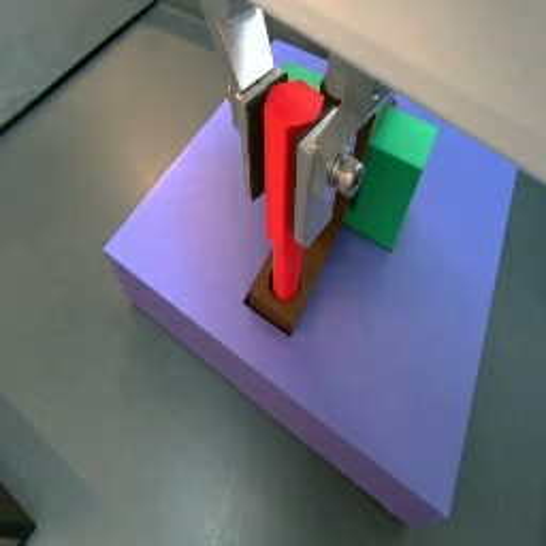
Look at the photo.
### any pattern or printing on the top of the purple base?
No, the top looks plain purple with no obvious printed pattern.

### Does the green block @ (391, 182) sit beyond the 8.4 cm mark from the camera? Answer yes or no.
Yes

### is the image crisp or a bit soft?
It's a bit soft and low-res, though the main shapes are still easy to make out.

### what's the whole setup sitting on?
It's sitting on a smooth, dark grey surface.

